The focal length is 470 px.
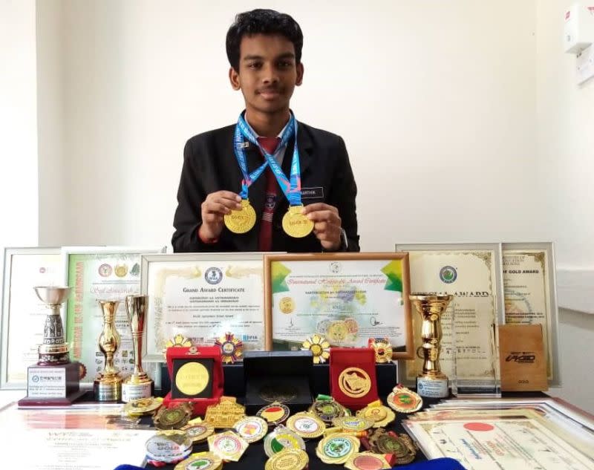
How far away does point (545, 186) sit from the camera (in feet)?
6.58

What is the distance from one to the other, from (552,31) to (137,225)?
1.93 m

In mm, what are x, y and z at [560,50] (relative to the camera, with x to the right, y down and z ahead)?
(1028, -720, 1825)

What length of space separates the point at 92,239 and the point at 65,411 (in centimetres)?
130

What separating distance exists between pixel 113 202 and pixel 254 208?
97cm

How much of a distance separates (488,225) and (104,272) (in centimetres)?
164

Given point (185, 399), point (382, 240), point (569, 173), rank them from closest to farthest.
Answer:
point (185, 399) → point (569, 173) → point (382, 240)

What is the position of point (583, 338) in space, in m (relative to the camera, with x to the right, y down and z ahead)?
(0.99, 0.36, 1.62)

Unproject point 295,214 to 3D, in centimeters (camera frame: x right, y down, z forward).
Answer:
(0, -5, 116)

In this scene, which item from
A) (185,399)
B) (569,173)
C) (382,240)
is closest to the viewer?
(185,399)

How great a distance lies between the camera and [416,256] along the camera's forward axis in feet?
3.57

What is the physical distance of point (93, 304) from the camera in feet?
3.54

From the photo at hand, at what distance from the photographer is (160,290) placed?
1.05m

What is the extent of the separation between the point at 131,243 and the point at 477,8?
1855 mm

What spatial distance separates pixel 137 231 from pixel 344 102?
109 centimetres

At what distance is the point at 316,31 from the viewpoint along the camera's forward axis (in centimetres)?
208

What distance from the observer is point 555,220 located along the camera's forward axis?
1.91 metres

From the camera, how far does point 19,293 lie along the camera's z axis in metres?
1.09

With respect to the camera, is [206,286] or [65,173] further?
[65,173]

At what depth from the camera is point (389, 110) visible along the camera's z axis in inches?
82.0

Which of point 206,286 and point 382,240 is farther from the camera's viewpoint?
point 382,240

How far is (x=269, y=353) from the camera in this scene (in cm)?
95
